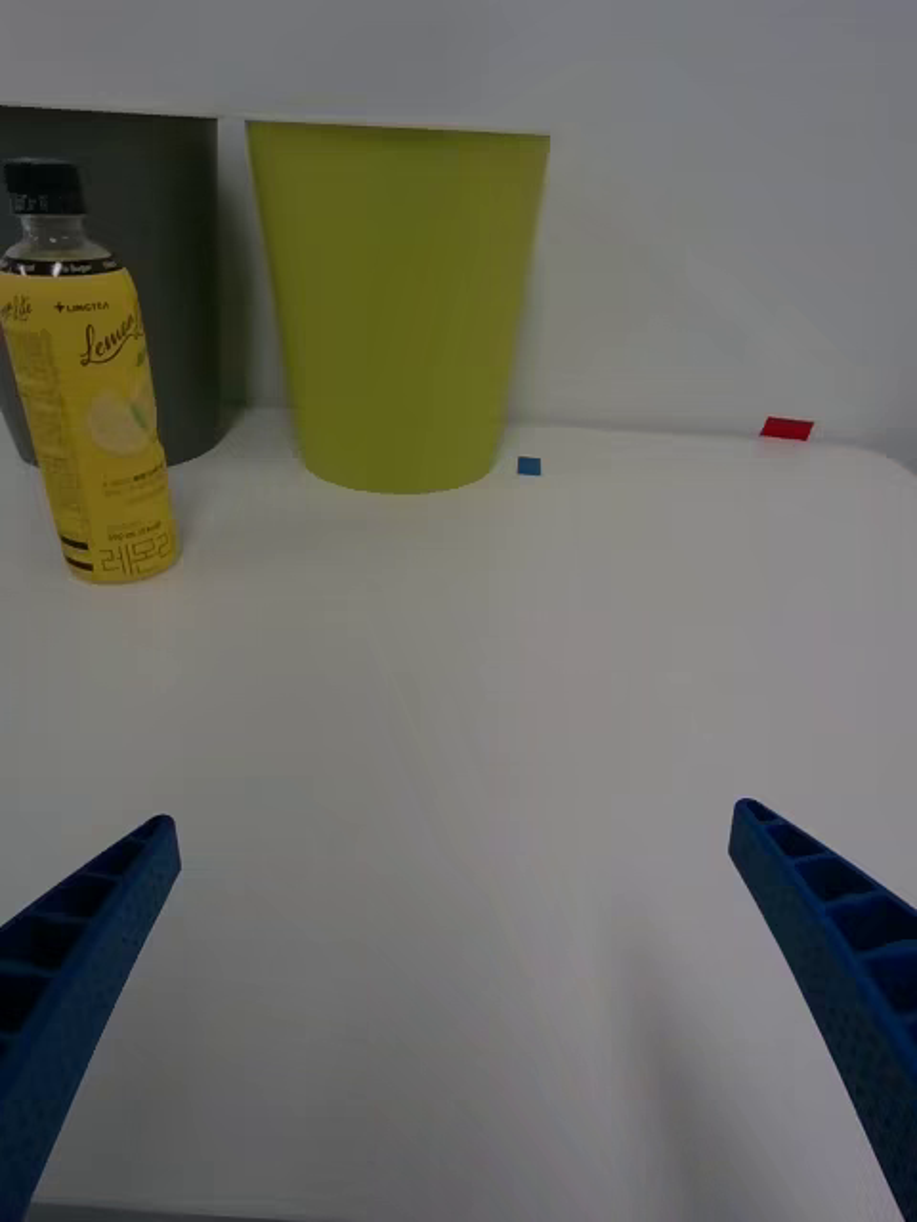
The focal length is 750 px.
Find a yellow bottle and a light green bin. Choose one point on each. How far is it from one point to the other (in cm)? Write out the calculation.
Yellow bottle: pixel (75, 333), depth ≈ 34.9 cm
Light green bin: pixel (400, 291), depth ≈ 45.8 cm
Offset across the image ≈ 15.9 cm
Depth offset = 45.8 - 34.9 = 10.9 cm
Total distance = sqrt(offset across the image^2 + depth offset^2) = sqrt(15.9^2 + 10.9^2) = 19.3 cm
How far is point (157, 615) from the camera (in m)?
0.402
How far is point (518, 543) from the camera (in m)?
0.492
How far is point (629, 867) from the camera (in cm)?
28.1
